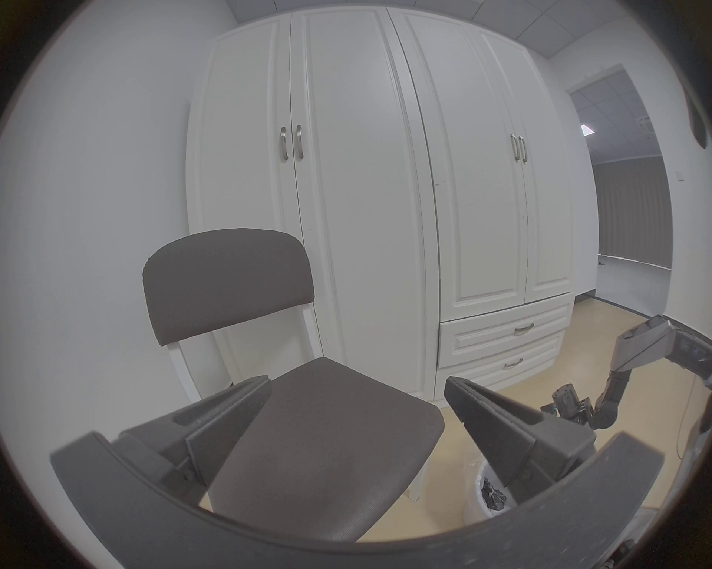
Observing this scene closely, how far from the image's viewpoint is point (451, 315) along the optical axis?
2.001ft

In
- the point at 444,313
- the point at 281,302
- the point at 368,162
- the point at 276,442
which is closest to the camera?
the point at 276,442

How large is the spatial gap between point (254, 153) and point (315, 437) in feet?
2.368

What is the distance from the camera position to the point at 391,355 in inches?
25.05

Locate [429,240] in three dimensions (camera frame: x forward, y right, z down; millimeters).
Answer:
(552, 224, -137)

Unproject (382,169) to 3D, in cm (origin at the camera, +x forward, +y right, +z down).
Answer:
(49.9, 8.0, -33.4)

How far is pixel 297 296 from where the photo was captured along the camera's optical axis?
47.7cm

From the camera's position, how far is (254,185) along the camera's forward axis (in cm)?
49.0

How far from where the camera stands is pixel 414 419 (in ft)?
0.923

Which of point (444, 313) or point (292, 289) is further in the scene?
point (444, 313)

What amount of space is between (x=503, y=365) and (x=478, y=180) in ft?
2.481

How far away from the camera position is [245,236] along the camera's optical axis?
39.2 centimetres

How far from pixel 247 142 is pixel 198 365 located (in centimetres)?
91.4

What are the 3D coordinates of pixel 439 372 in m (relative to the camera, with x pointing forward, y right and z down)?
(0.663, 0.322, 0.335)

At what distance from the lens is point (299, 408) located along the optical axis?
0.333m

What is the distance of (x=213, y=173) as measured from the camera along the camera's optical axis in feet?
1.540

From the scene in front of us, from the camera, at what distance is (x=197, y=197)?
1.581 ft

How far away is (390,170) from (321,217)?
0.794 feet

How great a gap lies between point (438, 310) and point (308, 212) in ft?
1.667

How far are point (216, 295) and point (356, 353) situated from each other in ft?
1.505

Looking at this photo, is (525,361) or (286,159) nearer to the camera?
(286,159)

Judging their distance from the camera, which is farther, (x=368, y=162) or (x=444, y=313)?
(x=444, y=313)

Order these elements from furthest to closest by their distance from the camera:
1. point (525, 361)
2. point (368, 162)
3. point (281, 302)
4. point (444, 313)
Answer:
point (525, 361)
point (444, 313)
point (368, 162)
point (281, 302)
